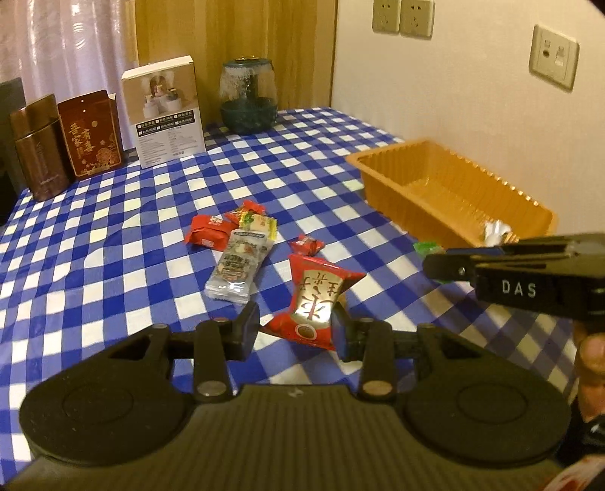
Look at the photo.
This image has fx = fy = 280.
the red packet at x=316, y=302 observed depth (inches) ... 5.7
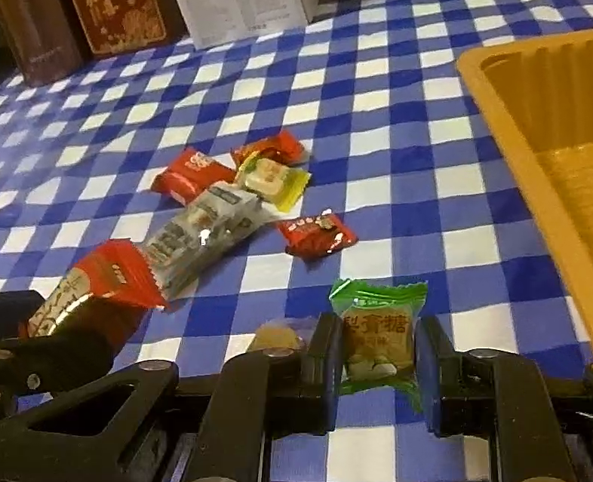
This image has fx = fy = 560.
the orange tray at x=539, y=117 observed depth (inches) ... 11.9
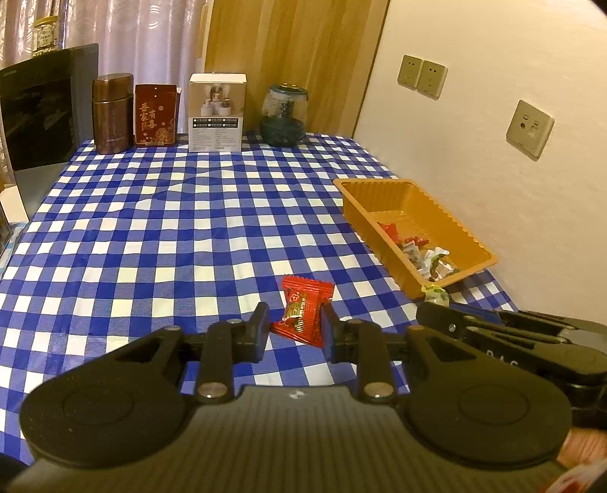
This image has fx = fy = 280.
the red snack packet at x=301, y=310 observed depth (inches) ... 5.8
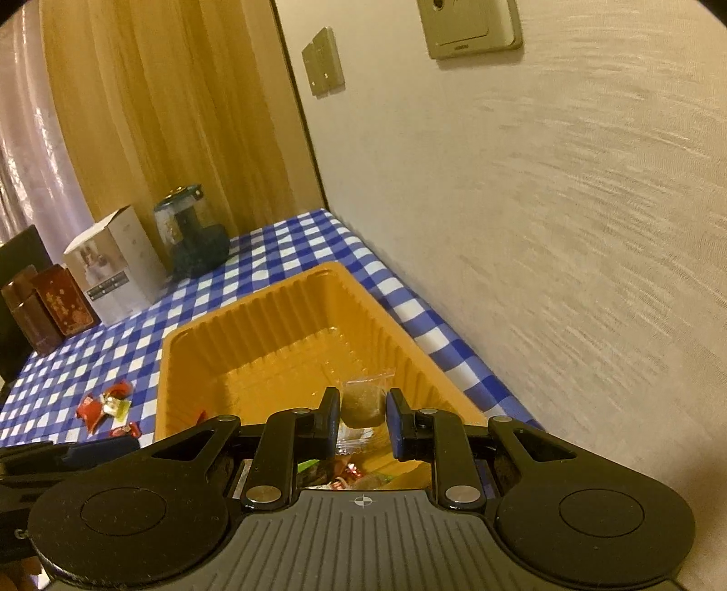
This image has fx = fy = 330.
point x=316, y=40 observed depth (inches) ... 13.7
